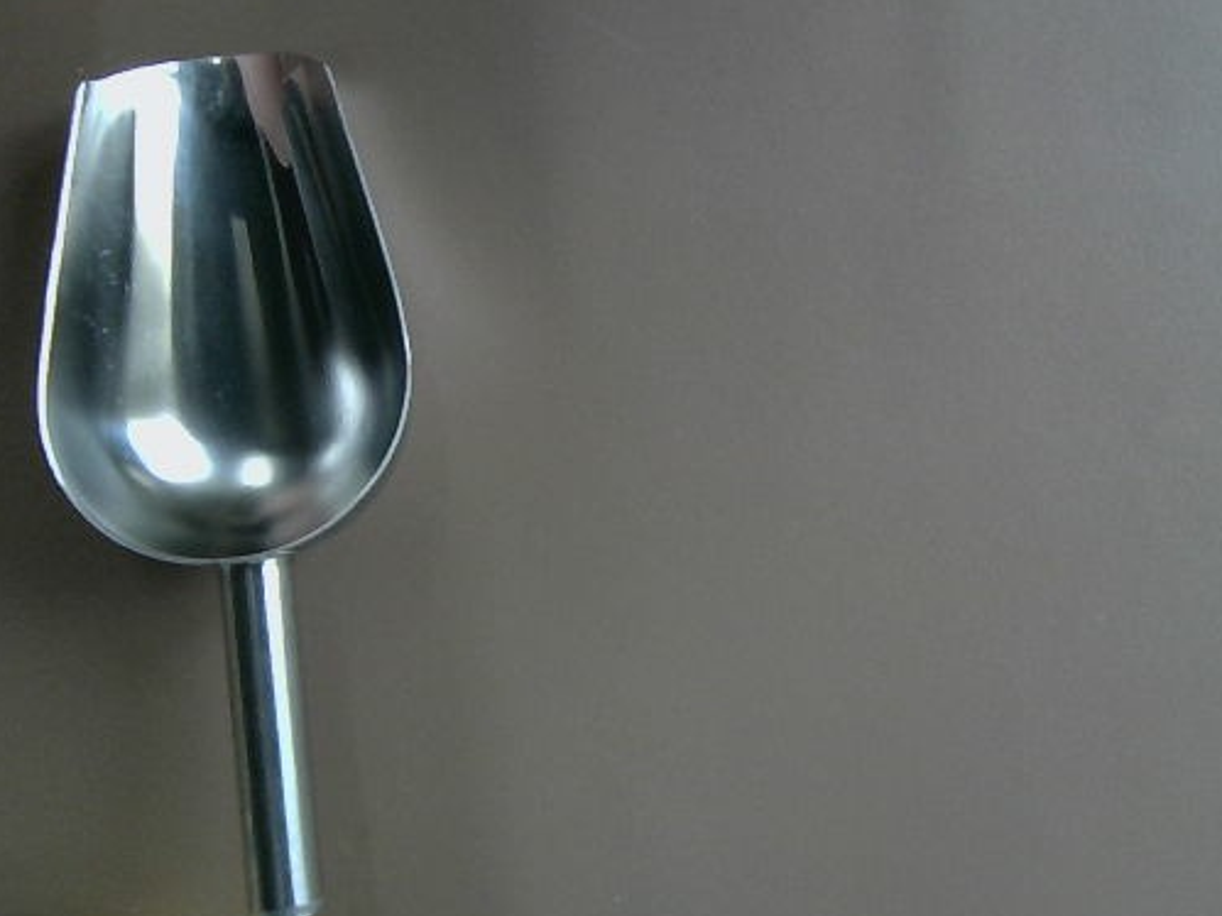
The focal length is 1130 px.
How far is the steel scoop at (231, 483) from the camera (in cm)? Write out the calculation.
Real size ≈ 8.1 cm
Endpoints: (52, 467), (364, 496)
Size in pixels = √((364 - 52)² + (496 - 467)²) = 313 px
Distance from the camera = focal length × real size / size in pixels = 1130 × 8.1 / 313 = 29.2 cm
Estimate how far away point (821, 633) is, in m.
0.356
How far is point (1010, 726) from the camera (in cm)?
36.2
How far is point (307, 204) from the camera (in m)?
0.322
